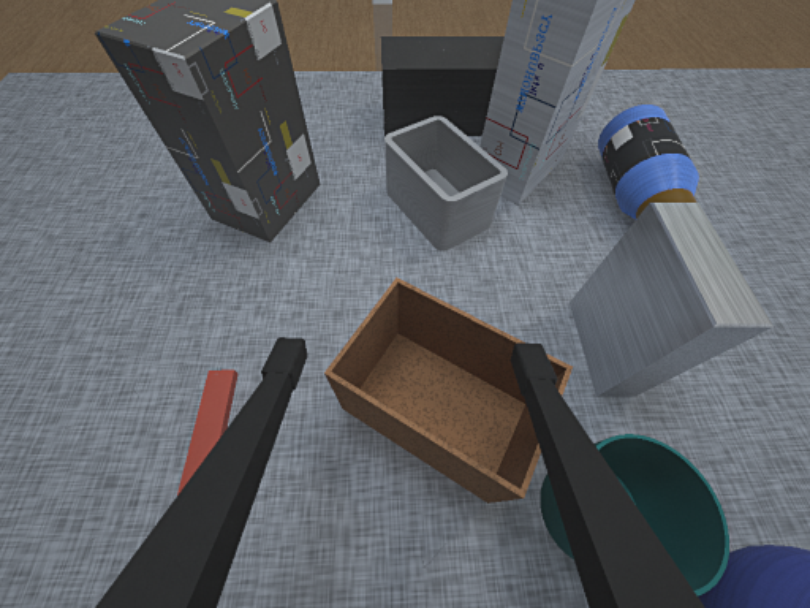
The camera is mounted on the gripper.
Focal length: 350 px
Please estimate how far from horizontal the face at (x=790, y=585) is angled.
64 degrees
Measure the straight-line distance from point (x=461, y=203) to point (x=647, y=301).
4.0 inches
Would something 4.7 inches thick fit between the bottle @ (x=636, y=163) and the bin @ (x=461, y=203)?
No
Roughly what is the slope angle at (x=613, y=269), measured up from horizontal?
90 degrees
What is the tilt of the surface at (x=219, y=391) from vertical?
90 degrees
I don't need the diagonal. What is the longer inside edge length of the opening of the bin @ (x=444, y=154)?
2.4 inches
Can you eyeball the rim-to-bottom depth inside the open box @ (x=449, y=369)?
1.9 inches
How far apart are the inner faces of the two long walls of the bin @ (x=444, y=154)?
1.5 inches
